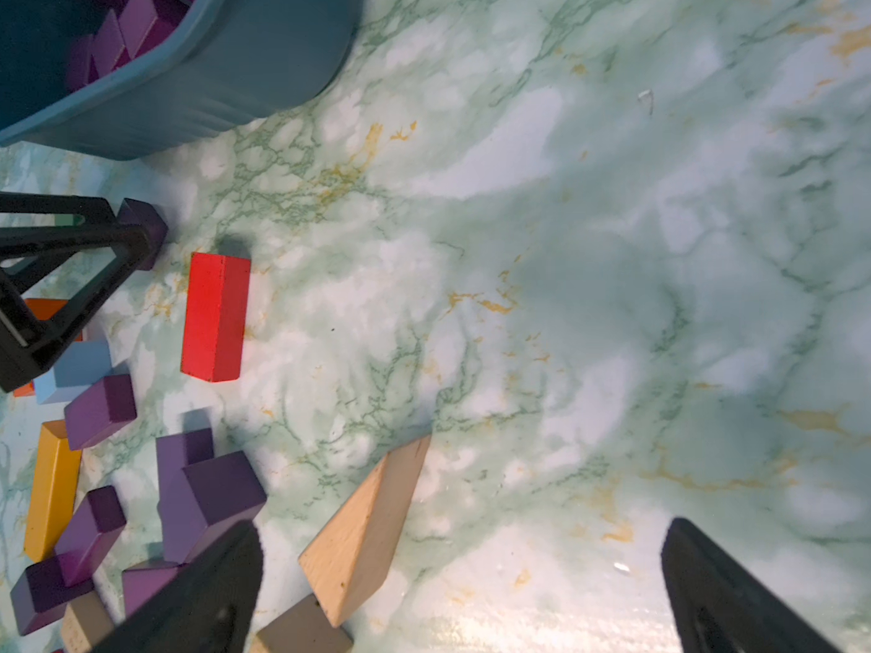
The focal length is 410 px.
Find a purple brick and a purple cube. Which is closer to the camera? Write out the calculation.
Purple brick: pixel (90, 535), depth: about 25.4 cm
Purple cube: pixel (214, 496), depth: about 18.9 cm
Comparison: 18.9 < 25.4
Closer to the camera: purple cube
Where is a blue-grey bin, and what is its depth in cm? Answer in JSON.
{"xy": [255, 49], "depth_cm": 15.6}
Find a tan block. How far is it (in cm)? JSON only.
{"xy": [301, 648], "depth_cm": 16.5}
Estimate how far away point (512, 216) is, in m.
0.153
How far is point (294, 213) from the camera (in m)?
0.204
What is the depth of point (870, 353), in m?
0.108
